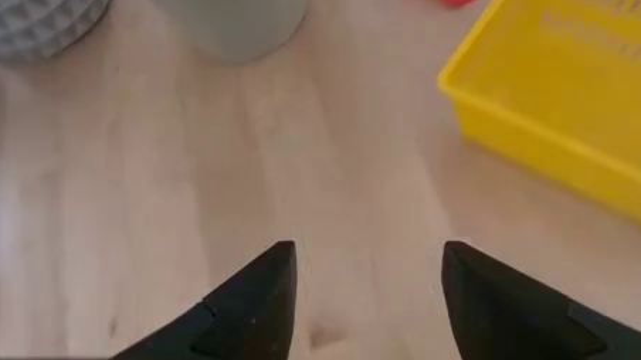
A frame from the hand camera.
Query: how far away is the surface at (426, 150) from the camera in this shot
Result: That's 280 mm.
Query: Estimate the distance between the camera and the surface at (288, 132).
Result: Roughly 305 mm.
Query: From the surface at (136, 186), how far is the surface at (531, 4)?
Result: It's about 275 mm.
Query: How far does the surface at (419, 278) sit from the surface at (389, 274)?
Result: roughly 16 mm
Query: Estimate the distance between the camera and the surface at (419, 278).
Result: 249 mm, roughly.
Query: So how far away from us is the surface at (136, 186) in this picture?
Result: 311 mm from the camera.
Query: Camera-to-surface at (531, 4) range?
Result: It's about 273 mm away.
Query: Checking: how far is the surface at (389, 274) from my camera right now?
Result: About 253 mm from the camera.
